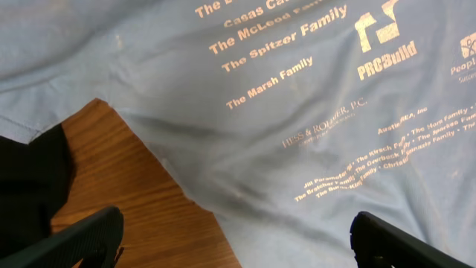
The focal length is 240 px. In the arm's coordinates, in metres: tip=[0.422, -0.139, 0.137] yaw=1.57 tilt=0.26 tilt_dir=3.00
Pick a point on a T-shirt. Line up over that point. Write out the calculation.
T-shirt: pixel (294, 101)
Where the gripper would land: (232, 140)
Error right in the picture ≈ 0.059 m
Error up in the picture ≈ 0.037 m
Picture right, in the arm's axes = (cos(yaw), sin(yaw)) = (cos(1.57), sin(1.57)) = (0.001, 1.000)
Picture up, in the arm's axes = (-sin(yaw), cos(yaw)) = (-1.000, 0.001)
Move = error right · picture right + error up · picture up = 0.059 · (0.001, 1.000) + 0.037 · (-1.000, 0.001) = (-0.037, 0.059) m
Goal = tip + move = (0.422, -0.139) + (-0.037, 0.059) = (0.385, -0.080) m
Length of the move = √((-0.037)² + 0.059²) = 0.070 m
Lined up before the move (within 0.02 m)? 0.070 ≥ 0.02, so no
